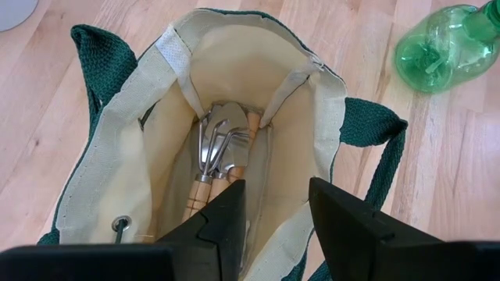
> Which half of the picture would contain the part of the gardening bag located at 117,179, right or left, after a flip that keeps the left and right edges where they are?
Left
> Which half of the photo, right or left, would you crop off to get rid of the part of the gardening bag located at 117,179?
Left
